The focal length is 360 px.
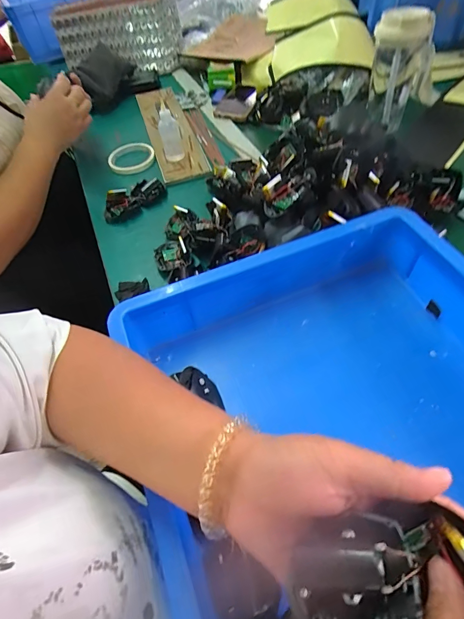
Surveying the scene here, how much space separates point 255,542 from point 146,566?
0.095 m

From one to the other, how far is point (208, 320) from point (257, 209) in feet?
0.570

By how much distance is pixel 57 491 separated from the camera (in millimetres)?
232

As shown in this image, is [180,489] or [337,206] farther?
[337,206]

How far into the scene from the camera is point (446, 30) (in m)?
0.970

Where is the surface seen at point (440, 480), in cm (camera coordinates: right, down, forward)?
(10.0, 8.2, 17.4)

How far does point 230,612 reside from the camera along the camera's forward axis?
0.946 feet

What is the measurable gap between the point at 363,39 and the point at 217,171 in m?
0.576

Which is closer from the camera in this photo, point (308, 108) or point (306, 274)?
point (306, 274)

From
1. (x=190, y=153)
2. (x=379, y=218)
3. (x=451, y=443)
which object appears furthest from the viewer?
(x=190, y=153)

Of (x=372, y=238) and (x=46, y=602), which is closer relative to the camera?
(x=46, y=602)

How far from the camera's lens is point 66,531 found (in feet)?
0.700

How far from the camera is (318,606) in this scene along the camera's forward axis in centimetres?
16.1

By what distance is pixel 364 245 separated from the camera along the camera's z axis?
0.448 m

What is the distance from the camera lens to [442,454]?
0.347m

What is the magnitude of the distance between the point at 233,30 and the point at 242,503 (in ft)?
4.468

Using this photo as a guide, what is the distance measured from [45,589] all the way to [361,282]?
1.398ft

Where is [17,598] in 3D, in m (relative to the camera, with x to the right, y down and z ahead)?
(-0.103, 0.139, 0.174)

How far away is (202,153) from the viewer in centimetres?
71.3

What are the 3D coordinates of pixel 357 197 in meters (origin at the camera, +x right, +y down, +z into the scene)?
(0.157, -0.140, 0.451)

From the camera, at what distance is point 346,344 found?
428 mm

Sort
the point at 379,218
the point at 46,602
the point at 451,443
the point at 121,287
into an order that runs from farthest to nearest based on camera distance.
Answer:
the point at 121,287 > the point at 379,218 > the point at 451,443 > the point at 46,602

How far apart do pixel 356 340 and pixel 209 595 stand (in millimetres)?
291
